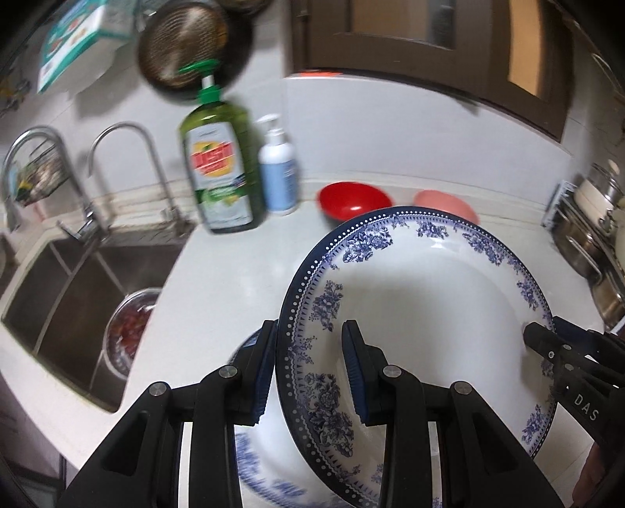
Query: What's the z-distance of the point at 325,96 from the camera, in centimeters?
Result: Roughly 32.1 cm.
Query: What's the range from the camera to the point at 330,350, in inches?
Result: Roughly 4.6 in.
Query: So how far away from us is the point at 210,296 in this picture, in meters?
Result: Roughly 0.302 m.
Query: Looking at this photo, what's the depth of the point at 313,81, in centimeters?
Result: Roughly 30.2 cm.
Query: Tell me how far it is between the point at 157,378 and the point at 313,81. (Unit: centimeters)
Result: Roughly 47.1 cm.
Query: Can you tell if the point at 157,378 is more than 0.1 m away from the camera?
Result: Yes.
